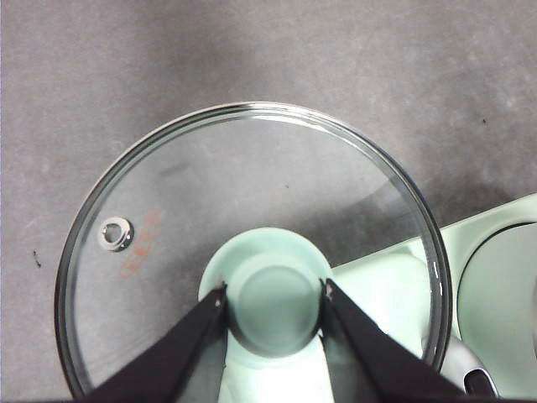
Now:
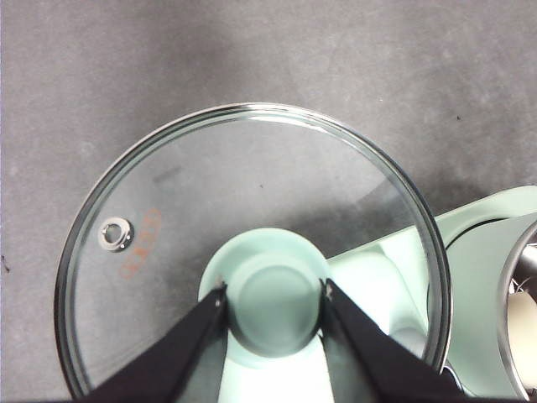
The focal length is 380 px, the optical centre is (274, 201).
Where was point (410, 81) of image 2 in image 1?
[436, 83]
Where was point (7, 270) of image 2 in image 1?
[39, 265]
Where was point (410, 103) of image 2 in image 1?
[436, 106]
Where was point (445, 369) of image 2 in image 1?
[477, 371]
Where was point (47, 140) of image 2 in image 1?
[78, 138]
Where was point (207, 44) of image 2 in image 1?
[235, 45]
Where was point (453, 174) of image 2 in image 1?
[479, 177]
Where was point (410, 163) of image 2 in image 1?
[436, 165]
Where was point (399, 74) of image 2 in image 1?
[425, 76]
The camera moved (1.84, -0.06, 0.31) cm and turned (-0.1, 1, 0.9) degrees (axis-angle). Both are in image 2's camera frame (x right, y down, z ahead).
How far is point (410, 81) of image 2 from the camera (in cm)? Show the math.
In image 1: (436, 83)
Lens distortion: small
Without the rotation = (436, 83) rotated by (0.1, -1, -0.9) degrees = (426, 81)
Parallax in x = 426 - 410 = 16 px
Pixels from centre = 426 - 274 = 152 px
Depth = (focal length * move right - pixels from centre * move ahead) / parallax = (380 * 1.84 - 152 * 0.31) / 16 = (699.2 - 47.12) / 16 = 652.08 / 16 = 40.8 cm
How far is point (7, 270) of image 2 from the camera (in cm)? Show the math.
In image 1: (39, 265)
Lens distortion: small
Without the rotation = (39, 265) rotated by (0.1, -1, -0.9) degrees = (31, 269)
Parallax in x = 31 - 7 = 24 px
Pixels from centre = 31 - 274 = -243 px
Depth = (focal length * move right - pixels from centre * move ahead) / parallax = (380 * 1.84 - (-243) * 0.31) / 24 = (699.2 - (-75.33)) / 24 = 774.53 / 24 = 32.3 cm
